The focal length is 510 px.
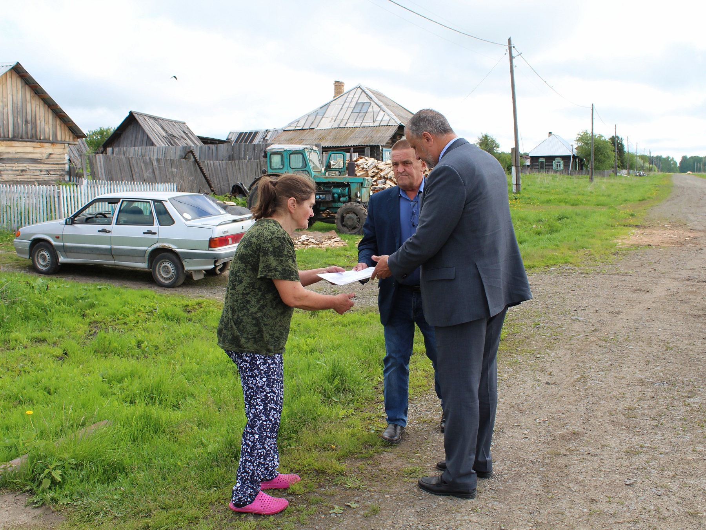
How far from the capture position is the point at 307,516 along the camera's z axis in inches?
106

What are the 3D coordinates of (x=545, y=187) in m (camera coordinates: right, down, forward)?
(12.30, -4.94, 32.53)

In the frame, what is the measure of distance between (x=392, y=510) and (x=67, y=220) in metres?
8.98

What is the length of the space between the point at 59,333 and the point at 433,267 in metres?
5.15

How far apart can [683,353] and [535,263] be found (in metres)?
5.40

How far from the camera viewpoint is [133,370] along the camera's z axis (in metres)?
4.75

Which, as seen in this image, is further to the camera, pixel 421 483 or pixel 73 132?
pixel 73 132

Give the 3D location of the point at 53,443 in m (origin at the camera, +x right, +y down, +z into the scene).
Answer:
(-1.92, 1.14, 3.26)

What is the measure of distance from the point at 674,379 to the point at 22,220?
52.8 feet

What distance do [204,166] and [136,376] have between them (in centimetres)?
2026

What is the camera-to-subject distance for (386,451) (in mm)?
3387

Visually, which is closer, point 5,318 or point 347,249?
point 5,318

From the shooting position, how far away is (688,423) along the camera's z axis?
11.4 feet

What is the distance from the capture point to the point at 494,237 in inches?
106

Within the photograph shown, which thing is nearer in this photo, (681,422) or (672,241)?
(681,422)

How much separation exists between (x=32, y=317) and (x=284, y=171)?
33.7 ft

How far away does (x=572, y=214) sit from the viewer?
17.3m

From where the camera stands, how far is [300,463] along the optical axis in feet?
10.6

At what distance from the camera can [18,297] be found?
264 inches

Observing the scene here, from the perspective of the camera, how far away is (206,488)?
2.94m

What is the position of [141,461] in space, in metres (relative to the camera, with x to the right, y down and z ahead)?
(-1.36, 1.26, 3.26)

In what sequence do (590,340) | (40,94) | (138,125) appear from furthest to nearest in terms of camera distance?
(138,125) → (40,94) → (590,340)

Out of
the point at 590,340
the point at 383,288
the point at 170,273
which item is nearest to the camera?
the point at 383,288
